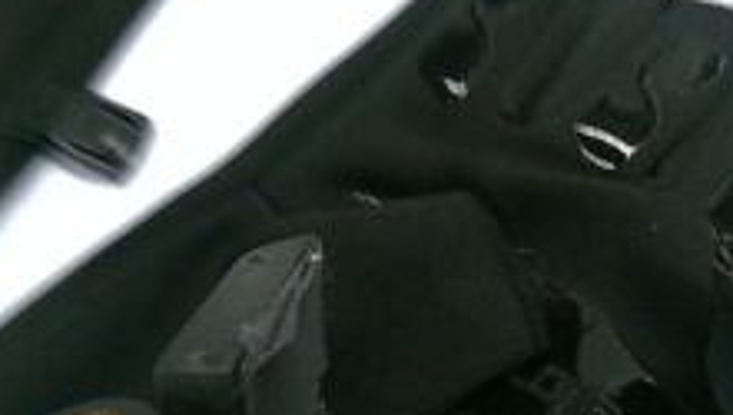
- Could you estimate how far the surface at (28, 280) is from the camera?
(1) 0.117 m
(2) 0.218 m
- (1)
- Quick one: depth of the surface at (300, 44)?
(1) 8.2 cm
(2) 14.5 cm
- (2)
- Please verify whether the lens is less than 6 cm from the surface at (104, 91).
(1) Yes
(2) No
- (2)
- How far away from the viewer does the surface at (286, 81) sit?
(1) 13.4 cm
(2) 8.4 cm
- (1)
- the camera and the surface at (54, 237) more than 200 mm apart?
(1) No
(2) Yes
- (1)
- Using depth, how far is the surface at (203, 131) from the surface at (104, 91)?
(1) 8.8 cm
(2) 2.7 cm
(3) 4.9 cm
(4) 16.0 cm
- (2)
